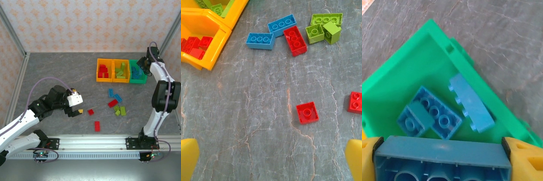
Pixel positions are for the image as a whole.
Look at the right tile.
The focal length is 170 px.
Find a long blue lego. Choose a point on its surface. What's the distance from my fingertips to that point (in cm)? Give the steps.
Where the fingertips would meet: at (444, 147), depth ≈ 9.3 cm
Long blue lego: at (441, 153), depth ≈ 7.5 cm
Ahead = object depth − fingertip depth = 7.5 − 9.3 = -1.8 cm
Right of the fingertips ≈ -0.1 cm
Down from the fingertips ≈ -0.4 cm
Total distance = √(ahead² + right² + down²) = √((-1.8)² + (-0.1)² + (-0.4)²) = 1.8 cm
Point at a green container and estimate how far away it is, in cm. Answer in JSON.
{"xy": [400, 74], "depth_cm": 17.3}
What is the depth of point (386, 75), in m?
0.165
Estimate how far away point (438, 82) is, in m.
0.220
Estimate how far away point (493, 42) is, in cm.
20.5
